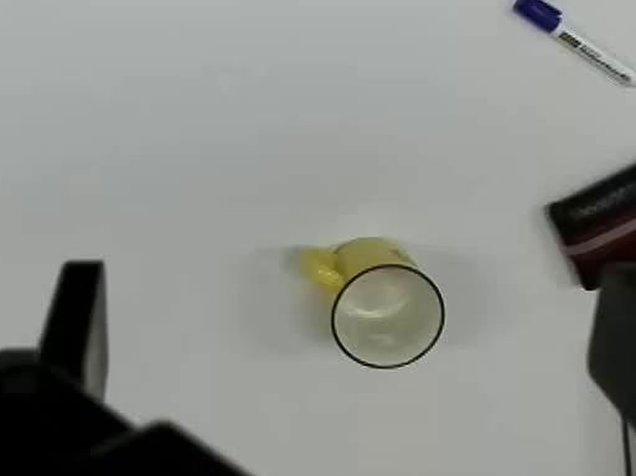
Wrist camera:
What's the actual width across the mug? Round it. 10 cm
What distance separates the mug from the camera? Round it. 84 cm
